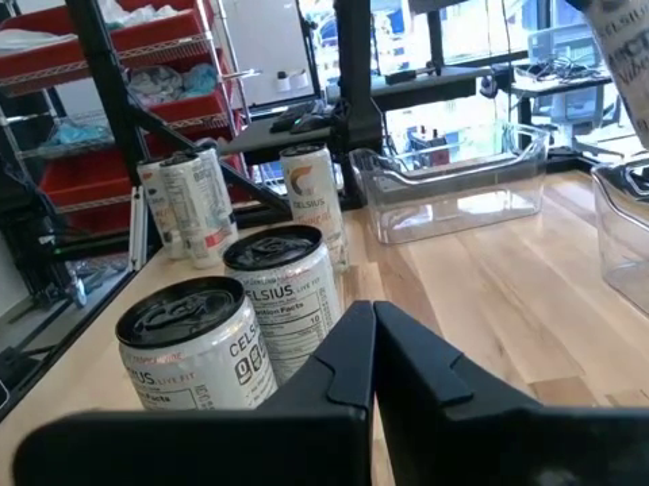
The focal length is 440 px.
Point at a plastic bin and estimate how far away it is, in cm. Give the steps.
Location: (457, 186)
Opposite edges: (367, 198), (543, 164)
Size in the image = √((543 - 367)² + (198 - 164)²) = 179 px
True size ≈ 24.7 cm
Depth = focal length × true size / size in the image = 440 × 24.7 / 179 = 60.7 cm
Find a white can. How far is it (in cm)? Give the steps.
Location: (307, 162)
Opposite edges: (292, 213), (338, 205)
Size in the image = √((338 - 292)² + (213 - 205)²) = 47 px
True size ≈ 5.5 cm
Depth = focal length × true size / size in the image = 440 × 5.5 / 47 = 51.5 cm
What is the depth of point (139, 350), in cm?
16.3
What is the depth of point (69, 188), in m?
2.208
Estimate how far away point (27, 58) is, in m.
1.859
